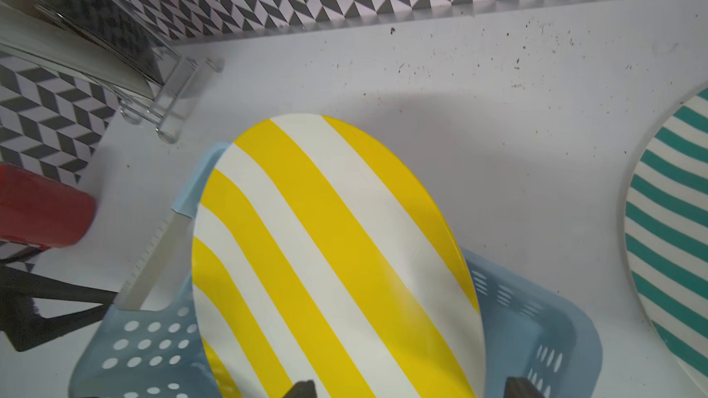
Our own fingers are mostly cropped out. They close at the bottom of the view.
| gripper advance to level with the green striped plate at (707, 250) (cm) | 10 |
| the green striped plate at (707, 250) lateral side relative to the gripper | right |
